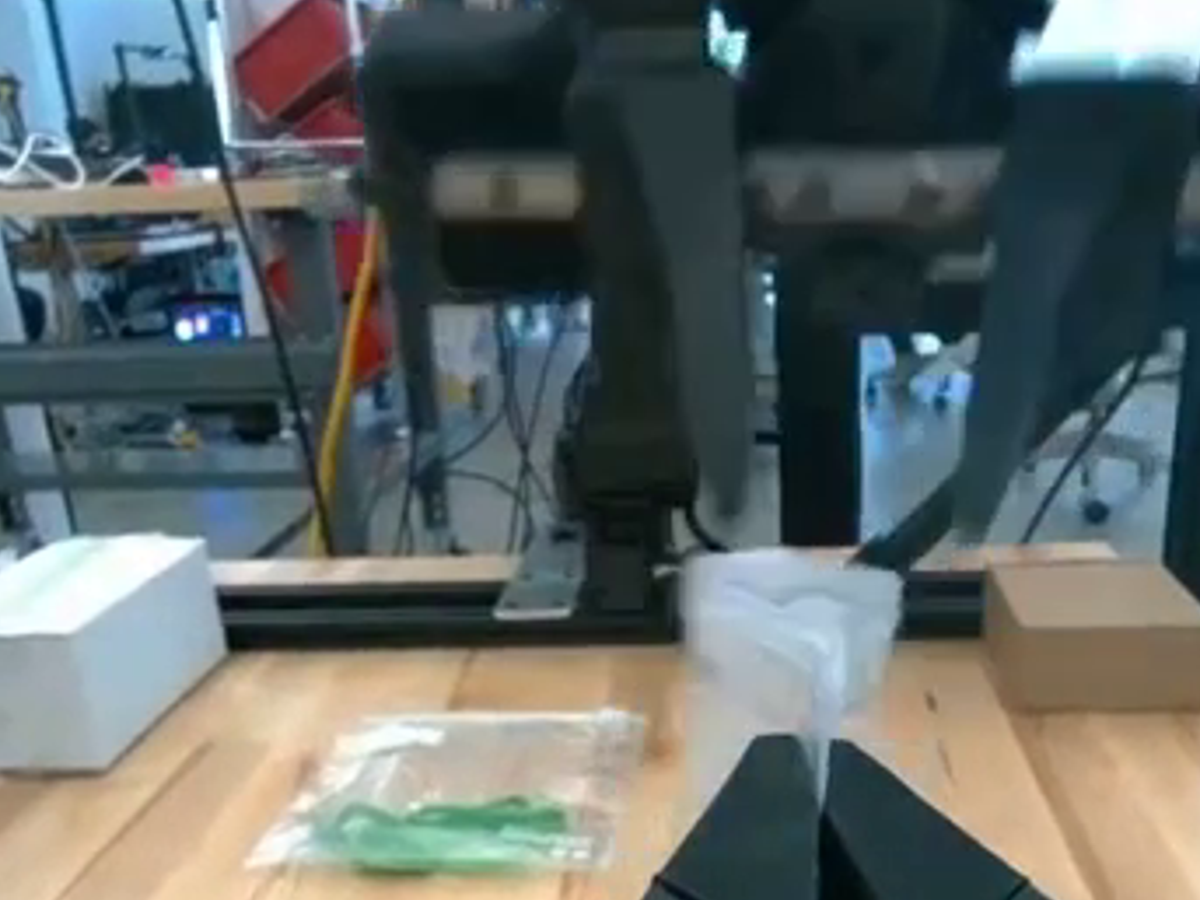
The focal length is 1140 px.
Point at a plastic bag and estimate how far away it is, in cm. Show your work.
Location: (456, 793)
Endpoints: (306, 791), (624, 791)
Size in pixels = 624 - 306 = 318 px
Physical size ~ 16.0 cm
Depth = focal length * physical size / size in pixels = 1140 * 16.0 / 318 = 57.4 cm
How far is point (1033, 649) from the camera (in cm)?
61.5
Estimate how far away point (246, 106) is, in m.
3.49
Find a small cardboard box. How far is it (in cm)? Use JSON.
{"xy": [1100, 632], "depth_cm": 60.9}
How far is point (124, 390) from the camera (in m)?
2.25
